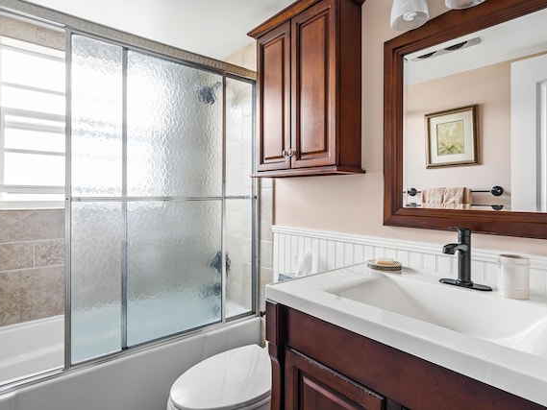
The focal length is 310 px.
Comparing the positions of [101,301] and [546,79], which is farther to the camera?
[101,301]

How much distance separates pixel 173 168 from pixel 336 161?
0.94m

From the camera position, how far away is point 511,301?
854 mm

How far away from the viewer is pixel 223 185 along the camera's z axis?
1.96 m

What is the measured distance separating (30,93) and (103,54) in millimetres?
1055

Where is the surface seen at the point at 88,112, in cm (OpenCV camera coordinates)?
(-88, -44, 151)

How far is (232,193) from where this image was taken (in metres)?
2.02

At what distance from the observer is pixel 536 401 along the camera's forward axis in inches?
19.0

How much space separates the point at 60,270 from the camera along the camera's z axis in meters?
2.23

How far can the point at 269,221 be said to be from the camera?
2018 mm

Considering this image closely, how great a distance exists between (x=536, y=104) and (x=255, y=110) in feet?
5.03

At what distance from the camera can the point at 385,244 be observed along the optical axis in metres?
1.36

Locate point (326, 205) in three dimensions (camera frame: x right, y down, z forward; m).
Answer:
(0.28, 0.00, 1.63)

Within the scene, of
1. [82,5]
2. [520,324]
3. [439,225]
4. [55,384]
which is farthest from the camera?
[82,5]

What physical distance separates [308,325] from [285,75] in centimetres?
120

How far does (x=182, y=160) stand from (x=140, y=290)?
74cm

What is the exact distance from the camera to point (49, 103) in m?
2.27

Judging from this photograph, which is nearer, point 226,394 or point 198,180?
point 226,394

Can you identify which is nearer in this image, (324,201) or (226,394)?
(226,394)

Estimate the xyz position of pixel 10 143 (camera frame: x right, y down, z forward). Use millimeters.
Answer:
(-1742, -407, 2090)

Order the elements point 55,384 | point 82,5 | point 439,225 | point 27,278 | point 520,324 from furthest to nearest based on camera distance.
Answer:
point 27,278 > point 82,5 > point 55,384 > point 439,225 > point 520,324

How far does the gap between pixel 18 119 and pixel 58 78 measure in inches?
16.2

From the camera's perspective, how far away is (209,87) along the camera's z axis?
6.23 ft
